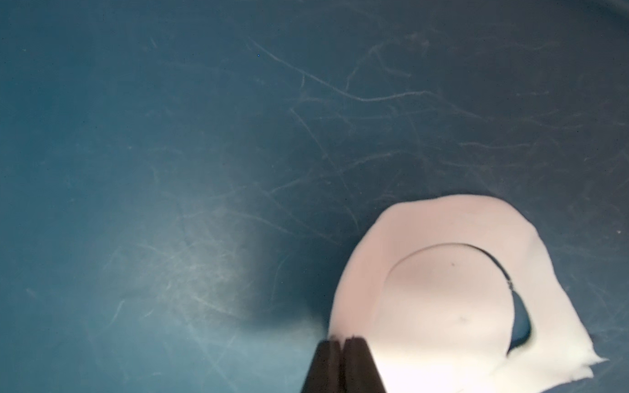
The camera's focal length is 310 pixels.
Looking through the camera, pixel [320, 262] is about 12 cm away.
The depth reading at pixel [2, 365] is 12 cm.
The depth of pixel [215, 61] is 11 cm.
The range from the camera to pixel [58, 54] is 10 cm.
